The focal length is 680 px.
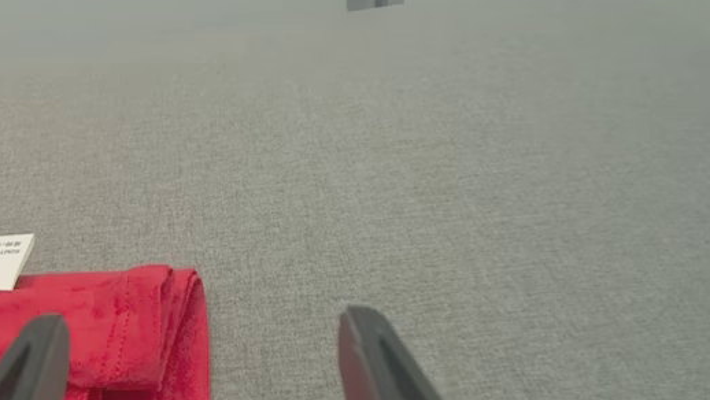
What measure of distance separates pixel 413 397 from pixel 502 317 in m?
0.157

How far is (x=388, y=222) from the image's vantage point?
280 millimetres

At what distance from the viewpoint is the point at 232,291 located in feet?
0.800

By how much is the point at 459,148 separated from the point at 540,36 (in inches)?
5.74

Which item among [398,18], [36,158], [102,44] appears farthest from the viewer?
[102,44]

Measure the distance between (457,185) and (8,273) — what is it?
0.605ft

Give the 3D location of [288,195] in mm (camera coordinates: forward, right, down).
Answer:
(292, -28, -2)

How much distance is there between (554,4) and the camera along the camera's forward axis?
49.4 centimetres

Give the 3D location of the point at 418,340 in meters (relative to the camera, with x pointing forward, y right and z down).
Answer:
(0.232, 0.021, 0.047)

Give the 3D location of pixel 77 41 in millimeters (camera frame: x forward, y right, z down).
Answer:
(764, -322, -188)

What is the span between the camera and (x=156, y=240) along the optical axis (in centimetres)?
26.6

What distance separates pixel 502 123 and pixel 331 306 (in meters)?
0.146

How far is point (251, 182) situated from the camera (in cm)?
30.0

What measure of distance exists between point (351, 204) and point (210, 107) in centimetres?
11.8

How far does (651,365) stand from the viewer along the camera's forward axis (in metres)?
0.230

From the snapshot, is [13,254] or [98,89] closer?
[13,254]

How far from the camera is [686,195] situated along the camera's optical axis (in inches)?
11.90

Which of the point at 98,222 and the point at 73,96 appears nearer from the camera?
the point at 98,222

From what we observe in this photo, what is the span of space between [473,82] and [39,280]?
25.0 cm

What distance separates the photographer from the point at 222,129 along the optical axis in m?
0.340

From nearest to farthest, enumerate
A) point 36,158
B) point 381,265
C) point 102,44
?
1. point 381,265
2. point 36,158
3. point 102,44

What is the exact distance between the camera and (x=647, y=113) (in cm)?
35.8
